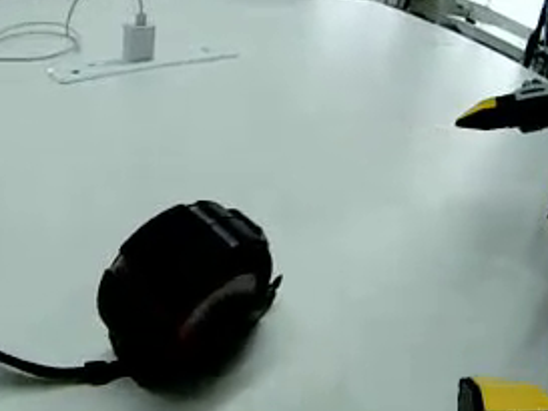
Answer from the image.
How far does the camera sit from the tape measure near 191,291? Use mm. Roughly is fine.
Answer:
Roughly 171 mm
From the camera's point of view, which is nearer: pixel 494,295 or pixel 500,87?
Answer:
Pixel 494,295
Guess how far pixel 292,85 is from the lens. Use mm. Roughly is fine.
Answer:
Roughly 597 mm
Camera distance of pixel 428,75? Use mm. Roughly is fine.
Answer:
Roughly 855 mm
What depth does the camera see pixel 452,283 at? Use mm. Roughly is fine.
Answer:
Roughly 321 mm
Tell me how far into the scene pixel 81,283 sits, measured from the camera. Use mm. Roughly is fine.
Answer:
Roughly 242 mm
